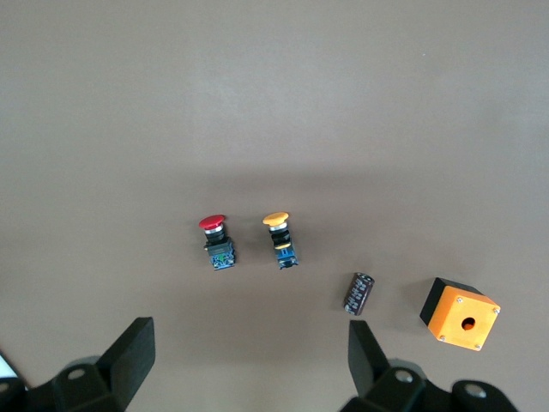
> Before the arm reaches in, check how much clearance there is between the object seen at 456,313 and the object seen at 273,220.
10.2in
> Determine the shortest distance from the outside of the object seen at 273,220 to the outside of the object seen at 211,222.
2.3in
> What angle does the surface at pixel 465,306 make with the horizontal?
2°
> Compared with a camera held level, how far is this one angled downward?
77°
